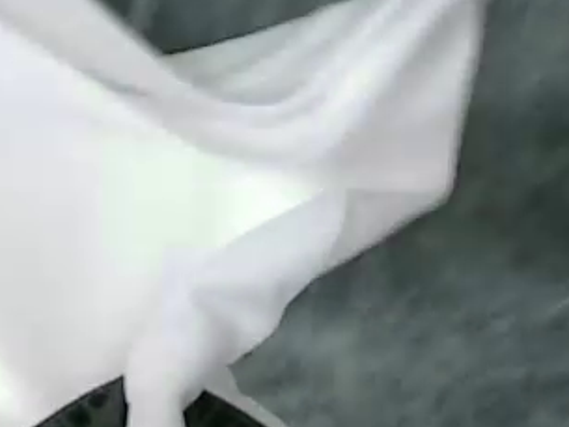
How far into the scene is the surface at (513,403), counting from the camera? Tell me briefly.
Roughly 17.4 cm from the viewpoint.
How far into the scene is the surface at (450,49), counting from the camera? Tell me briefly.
Roughly 13.1 cm from the viewpoint.
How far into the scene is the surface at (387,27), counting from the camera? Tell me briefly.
Roughly 12.8 cm from the viewpoint.
